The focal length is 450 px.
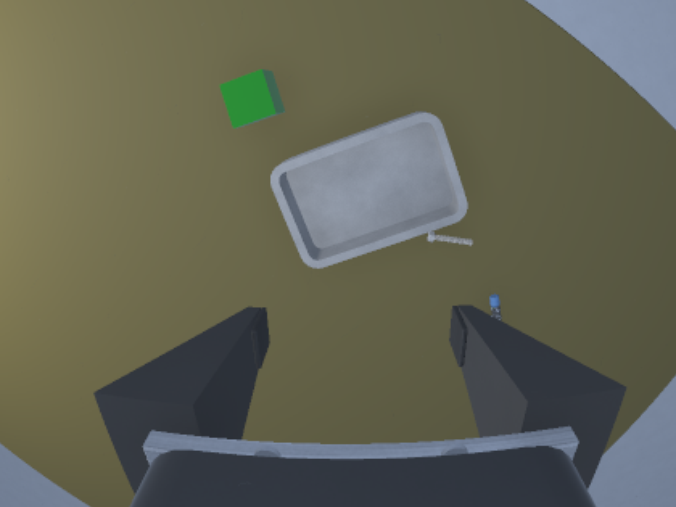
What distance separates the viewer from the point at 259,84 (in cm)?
36.0

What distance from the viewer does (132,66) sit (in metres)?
0.40

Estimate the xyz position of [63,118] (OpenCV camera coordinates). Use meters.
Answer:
(-0.314, -0.147, 0.423)

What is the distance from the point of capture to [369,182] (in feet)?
1.38

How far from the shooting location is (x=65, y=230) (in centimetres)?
47.0

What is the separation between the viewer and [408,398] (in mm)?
508

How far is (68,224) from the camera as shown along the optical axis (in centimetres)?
46.7

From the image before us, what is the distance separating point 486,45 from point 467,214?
167 millimetres

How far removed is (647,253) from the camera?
424 mm

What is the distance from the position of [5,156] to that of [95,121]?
159 mm

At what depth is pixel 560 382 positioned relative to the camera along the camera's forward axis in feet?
0.27

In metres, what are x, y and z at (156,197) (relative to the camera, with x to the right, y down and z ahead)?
(-0.194, -0.058, 0.446)
